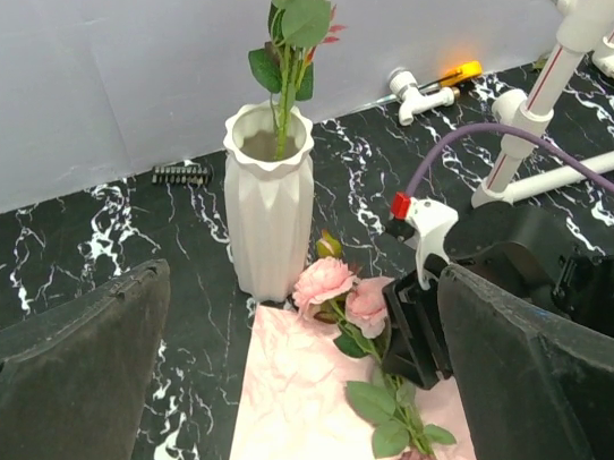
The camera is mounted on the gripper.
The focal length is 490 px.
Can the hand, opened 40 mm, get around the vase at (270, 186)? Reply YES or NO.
NO.

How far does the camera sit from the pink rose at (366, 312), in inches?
It's 19.5 in away.

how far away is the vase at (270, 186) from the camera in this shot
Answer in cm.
Looks like 38.7 cm.

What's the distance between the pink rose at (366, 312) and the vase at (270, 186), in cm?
It comes to 18.5 cm.

